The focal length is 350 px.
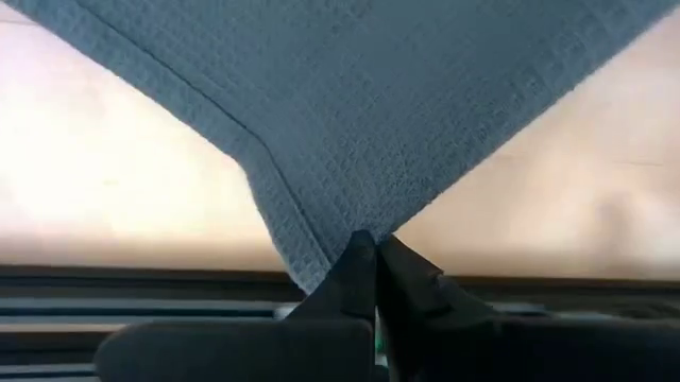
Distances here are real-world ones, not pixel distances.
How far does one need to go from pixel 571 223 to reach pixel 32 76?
255mm

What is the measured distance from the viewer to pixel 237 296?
0.177 meters

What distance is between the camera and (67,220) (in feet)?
0.516

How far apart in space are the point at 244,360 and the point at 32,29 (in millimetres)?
140

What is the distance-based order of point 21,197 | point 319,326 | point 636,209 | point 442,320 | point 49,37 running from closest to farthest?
point 319,326 → point 442,320 → point 49,37 → point 21,197 → point 636,209

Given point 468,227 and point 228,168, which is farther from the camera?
point 468,227

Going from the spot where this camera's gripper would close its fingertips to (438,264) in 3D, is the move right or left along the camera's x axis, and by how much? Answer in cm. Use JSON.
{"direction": "right", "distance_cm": 4.6}

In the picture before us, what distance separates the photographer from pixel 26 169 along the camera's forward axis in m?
0.141

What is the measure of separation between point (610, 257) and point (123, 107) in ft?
0.901

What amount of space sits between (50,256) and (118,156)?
0.244ft

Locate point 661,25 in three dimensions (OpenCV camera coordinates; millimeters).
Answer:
(124, -65, 133)

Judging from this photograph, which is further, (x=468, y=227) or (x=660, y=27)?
(x=468, y=227)

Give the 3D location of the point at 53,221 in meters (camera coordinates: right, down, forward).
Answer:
(-0.133, 0.013, 0.157)

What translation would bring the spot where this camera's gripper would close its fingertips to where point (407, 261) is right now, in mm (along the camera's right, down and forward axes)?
(5, -3, -27)

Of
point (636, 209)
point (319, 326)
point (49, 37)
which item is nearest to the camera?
point (319, 326)

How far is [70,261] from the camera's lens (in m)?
0.171

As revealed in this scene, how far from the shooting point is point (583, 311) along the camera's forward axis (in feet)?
0.665

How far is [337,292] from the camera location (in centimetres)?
6.7

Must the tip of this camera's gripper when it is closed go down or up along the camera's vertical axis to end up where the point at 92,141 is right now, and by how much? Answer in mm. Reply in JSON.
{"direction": "up", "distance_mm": 40}

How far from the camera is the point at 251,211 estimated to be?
16.5cm

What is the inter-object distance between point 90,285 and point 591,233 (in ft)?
0.897

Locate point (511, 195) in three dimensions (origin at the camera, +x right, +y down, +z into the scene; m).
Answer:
(0.086, 0.001, 0.176)

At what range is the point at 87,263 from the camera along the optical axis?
0.173 meters

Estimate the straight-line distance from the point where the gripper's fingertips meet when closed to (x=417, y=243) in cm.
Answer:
8.4

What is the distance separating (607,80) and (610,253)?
0.398 feet

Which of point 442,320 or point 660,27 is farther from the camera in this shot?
point 660,27

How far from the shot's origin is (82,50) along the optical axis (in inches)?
4.57
